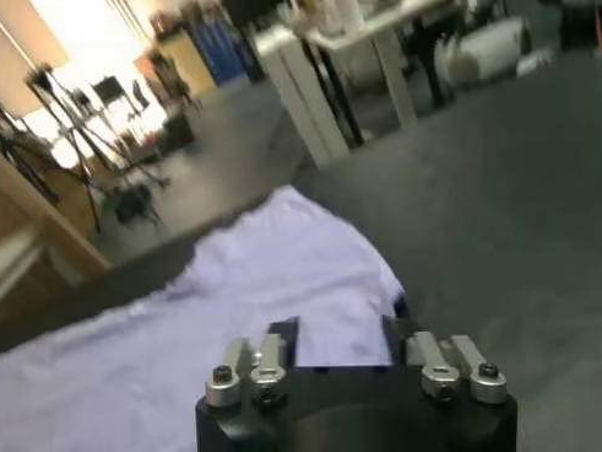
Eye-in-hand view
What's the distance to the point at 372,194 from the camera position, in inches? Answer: approximately 17.4 inches
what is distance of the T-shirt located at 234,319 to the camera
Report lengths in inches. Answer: approximately 14.8 inches
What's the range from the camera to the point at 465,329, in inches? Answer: approximately 10.2 inches
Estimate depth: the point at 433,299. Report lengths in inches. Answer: approximately 11.5 inches
